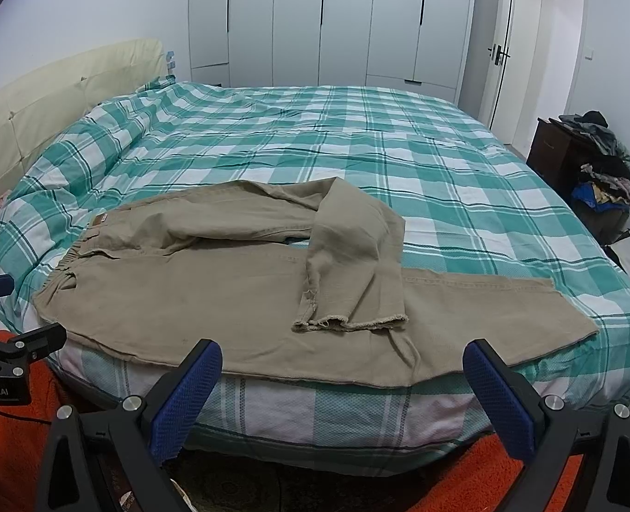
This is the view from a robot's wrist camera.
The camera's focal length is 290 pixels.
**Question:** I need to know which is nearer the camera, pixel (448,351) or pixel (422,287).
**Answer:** pixel (448,351)

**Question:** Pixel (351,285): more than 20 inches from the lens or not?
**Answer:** no

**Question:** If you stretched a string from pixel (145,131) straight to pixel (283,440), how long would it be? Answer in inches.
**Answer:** 44.3 inches

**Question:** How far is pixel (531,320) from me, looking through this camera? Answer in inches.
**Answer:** 11.5 inches

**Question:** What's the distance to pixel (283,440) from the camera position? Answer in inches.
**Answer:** 10.3 inches

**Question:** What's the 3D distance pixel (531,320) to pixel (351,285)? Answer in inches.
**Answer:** 9.9 inches

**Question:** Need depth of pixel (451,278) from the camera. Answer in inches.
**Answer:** 15.1 inches

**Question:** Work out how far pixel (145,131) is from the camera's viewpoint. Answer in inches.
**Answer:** 35.2 inches

